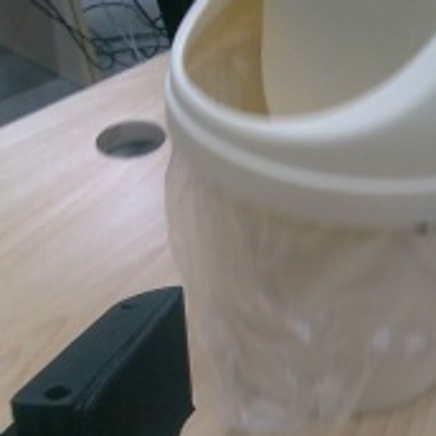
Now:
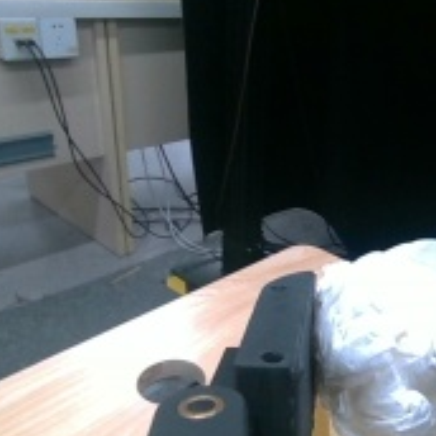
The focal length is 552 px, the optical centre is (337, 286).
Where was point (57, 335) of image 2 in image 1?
hidden
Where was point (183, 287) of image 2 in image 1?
hidden
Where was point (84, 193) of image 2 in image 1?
[36, 22]
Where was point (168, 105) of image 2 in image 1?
out of view
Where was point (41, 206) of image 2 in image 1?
out of view
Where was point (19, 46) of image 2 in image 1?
out of view
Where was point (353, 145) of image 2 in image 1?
out of view
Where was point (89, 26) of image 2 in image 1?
out of view
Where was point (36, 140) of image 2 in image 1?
out of view
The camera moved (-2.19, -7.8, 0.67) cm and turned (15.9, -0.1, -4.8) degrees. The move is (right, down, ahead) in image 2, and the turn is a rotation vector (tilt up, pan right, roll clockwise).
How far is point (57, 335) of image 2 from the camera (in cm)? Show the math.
Match in image 1: hidden, so can't triangulate
Depth by eye ≈ 136.6 cm
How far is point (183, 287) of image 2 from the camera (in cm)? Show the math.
Match in image 1: hidden, so can't triangulate
Depth by eye ≈ 161.5 cm
